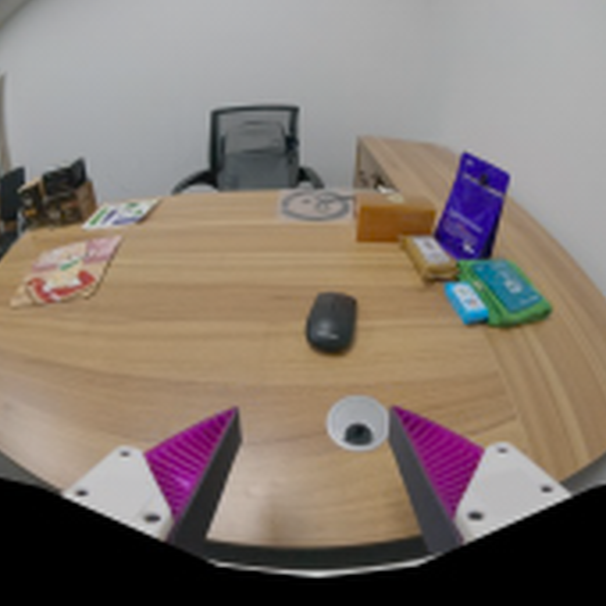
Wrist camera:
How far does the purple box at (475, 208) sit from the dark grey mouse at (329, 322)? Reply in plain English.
The vector from the dark grey mouse at (329, 322) to the purple box at (475, 208) has a length of 358 mm.
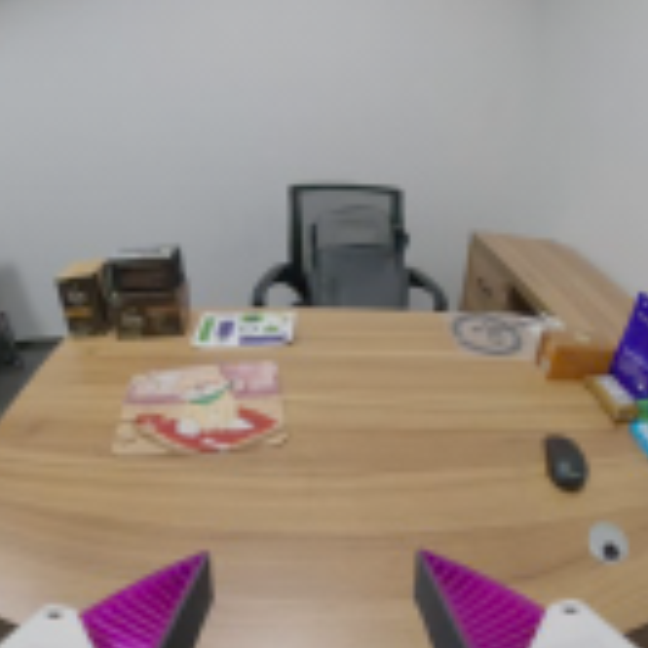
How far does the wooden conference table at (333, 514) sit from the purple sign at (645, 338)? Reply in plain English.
The vector from the purple sign at (645, 338) to the wooden conference table at (333, 514) has a length of 681 mm.
